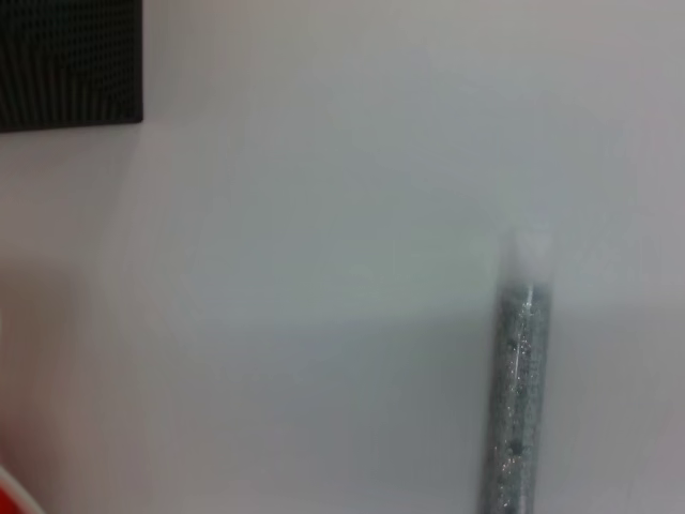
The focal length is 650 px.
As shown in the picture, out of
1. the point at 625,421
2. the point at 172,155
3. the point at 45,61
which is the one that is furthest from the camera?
the point at 172,155

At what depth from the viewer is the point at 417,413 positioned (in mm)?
197

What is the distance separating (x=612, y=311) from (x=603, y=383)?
0.02 m

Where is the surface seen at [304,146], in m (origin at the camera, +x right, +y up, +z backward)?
(-0.010, 0.037, -0.210)

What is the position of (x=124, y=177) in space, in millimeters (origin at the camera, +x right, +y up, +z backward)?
(-70, 27, -217)

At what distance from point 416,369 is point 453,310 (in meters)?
0.02

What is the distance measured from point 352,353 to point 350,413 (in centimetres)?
1.8

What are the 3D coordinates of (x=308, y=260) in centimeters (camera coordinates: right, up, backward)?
(-0.8, 0.0, -20.6)

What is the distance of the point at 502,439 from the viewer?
0.19 meters

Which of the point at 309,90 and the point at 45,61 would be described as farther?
the point at 309,90

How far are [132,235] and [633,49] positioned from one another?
0.17 m

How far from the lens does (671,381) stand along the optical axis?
7.42 inches

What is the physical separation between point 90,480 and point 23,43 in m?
0.13

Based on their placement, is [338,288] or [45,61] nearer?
[45,61]

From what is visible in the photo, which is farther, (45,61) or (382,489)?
(382,489)

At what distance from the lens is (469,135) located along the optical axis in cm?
20.4

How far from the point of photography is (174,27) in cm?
22.1

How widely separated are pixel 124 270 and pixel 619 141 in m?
0.16

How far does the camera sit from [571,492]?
189mm

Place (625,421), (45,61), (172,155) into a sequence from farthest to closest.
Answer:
(172,155) > (625,421) > (45,61)

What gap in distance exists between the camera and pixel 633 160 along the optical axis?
19.7cm

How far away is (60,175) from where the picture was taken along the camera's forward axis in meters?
0.22

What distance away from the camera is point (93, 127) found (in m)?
0.22
